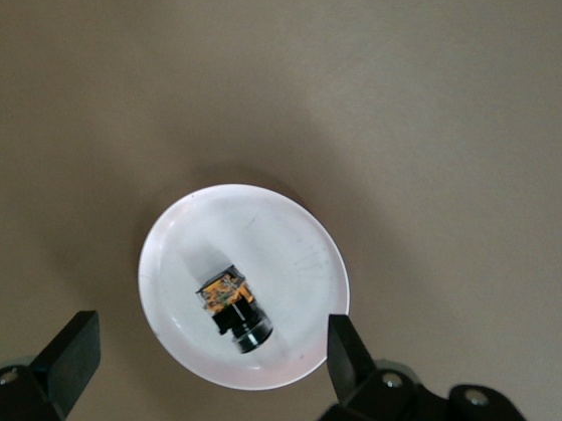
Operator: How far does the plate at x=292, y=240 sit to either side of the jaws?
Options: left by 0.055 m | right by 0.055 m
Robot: right by 0.055 m
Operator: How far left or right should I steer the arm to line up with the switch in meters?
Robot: right by 0.005 m
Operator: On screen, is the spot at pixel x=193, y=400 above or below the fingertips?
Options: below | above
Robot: below
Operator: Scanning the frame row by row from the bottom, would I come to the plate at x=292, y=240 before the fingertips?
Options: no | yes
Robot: no
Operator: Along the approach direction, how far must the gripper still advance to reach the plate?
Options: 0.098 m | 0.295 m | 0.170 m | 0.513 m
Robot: 0.170 m
